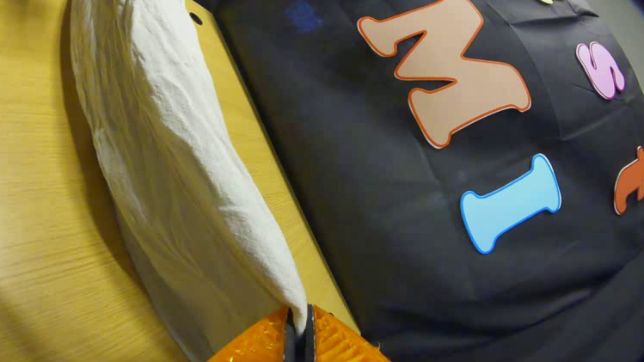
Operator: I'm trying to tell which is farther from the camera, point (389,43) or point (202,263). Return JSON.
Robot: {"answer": "point (389,43)"}
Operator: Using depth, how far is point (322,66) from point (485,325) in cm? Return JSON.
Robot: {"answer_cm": 91.2}
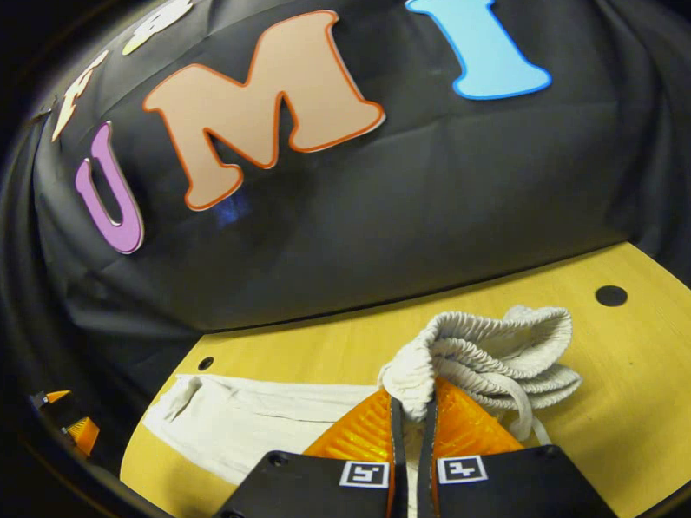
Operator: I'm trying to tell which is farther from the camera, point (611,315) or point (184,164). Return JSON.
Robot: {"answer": "point (184,164)"}
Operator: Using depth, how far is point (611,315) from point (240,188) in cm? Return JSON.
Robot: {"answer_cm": 65.4}
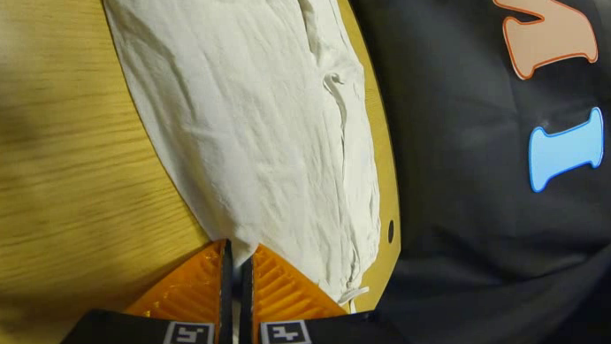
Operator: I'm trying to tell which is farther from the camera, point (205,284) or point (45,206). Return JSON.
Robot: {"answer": "point (205,284)"}
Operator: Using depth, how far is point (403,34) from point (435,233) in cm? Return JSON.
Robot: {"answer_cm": 57.9}
